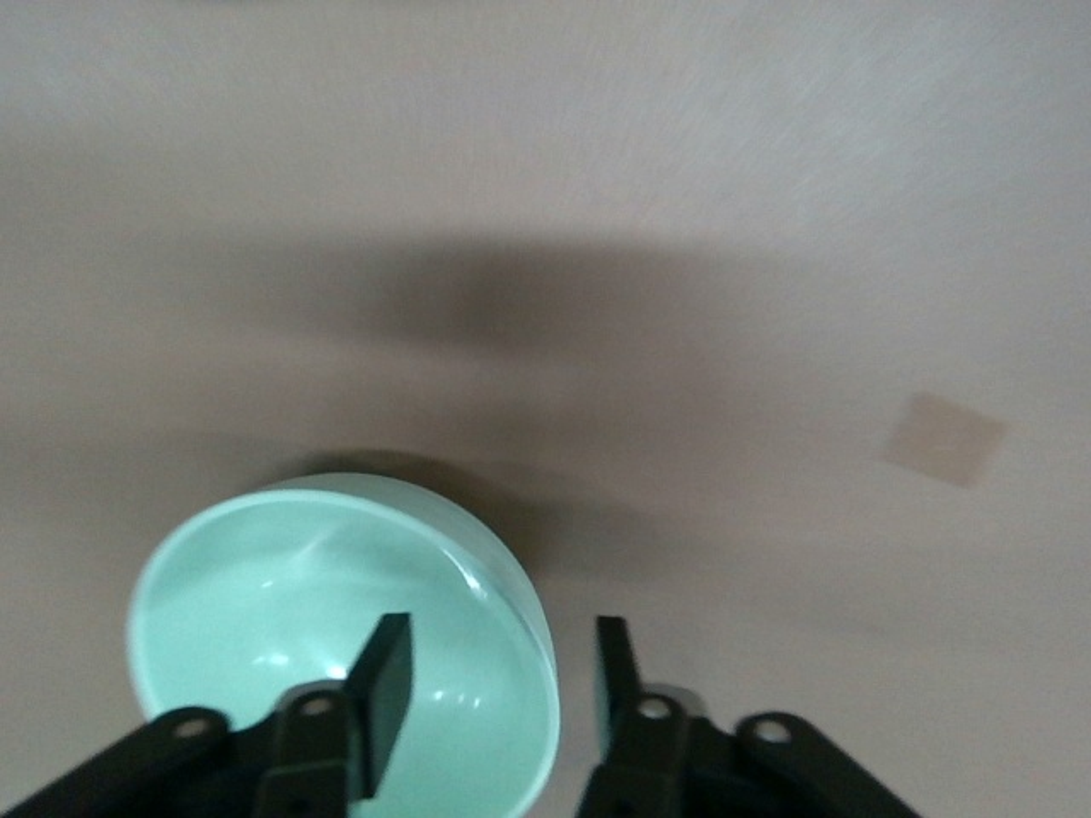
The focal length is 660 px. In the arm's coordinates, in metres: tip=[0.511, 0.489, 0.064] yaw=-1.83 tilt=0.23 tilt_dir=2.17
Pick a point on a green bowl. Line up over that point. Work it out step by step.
Green bowl: pixel (259, 600)
Where the gripper would land: (519, 612)
Offset right in the image ≈ -0.102 m
Offset up in the image ≈ -0.027 m
Image right, in the arm's axes = (cos(yaw), sin(yaw)) = (cos(-1.83), sin(-1.83)) = (-0.256, -0.967)
Image up, in the arm's axes = (-sin(yaw), cos(yaw)) = (0.967, -0.256)
Move = offset right × image right + offset up × image up = -0.102 × (-0.256, -0.967) + (-0.027) × (0.967, -0.256) = (0.000, 0.106) m
Goal = tip + move = (0.511, 0.489) + (0.000, 0.106) = (0.511, 0.595) m
Length of the move = √(0.000² + 0.106²) = 0.106 m
Lined up to begin with (within 0.02 m)? 0.106 ≥ 0.02, so no
